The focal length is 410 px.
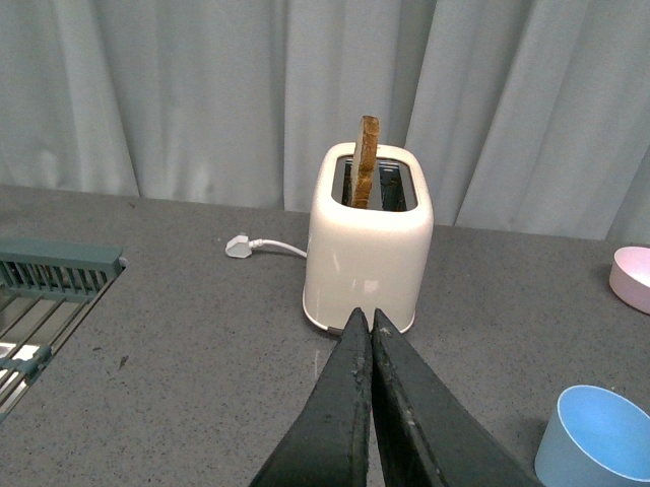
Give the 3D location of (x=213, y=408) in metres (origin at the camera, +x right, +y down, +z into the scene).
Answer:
(-0.107, 0.154, 0.390)

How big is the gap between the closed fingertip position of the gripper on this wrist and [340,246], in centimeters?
30.4

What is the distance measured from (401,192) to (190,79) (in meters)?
0.39

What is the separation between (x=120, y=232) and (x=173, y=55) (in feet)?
0.94

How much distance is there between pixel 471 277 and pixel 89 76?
0.66 meters

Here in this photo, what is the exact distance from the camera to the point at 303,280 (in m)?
0.56

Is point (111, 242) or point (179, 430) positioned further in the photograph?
point (111, 242)

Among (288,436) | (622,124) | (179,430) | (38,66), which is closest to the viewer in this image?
(288,436)

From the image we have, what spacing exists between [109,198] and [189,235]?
212mm

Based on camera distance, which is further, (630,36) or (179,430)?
(630,36)

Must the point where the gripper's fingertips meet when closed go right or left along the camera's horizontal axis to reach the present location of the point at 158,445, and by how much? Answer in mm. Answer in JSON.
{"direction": "left", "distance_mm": 157}

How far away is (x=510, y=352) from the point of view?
47.4 cm

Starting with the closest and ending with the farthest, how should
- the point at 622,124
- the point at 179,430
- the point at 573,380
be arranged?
the point at 179,430
the point at 573,380
the point at 622,124

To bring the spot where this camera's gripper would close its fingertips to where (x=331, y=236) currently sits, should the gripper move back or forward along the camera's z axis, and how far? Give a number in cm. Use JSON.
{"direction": "forward", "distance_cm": 30.2}

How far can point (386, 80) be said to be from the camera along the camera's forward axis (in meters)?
0.60

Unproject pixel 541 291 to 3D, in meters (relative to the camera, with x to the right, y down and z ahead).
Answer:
(0.309, 0.060, 0.573)

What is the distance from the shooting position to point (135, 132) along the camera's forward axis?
69.2 centimetres

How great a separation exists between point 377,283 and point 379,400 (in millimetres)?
341

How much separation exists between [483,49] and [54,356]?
26.49 inches

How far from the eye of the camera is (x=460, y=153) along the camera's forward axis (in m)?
0.65

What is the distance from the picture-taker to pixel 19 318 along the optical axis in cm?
54.0

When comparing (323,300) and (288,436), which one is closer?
(288,436)

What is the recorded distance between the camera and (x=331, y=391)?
0.07 m

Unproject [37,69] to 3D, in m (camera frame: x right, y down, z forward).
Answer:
(-0.458, -0.287, 0.640)

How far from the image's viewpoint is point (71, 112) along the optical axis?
67.7 centimetres

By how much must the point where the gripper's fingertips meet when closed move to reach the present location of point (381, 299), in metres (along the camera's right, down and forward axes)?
(0.050, 0.035, 0.332)

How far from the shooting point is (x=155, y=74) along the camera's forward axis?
24.89 inches
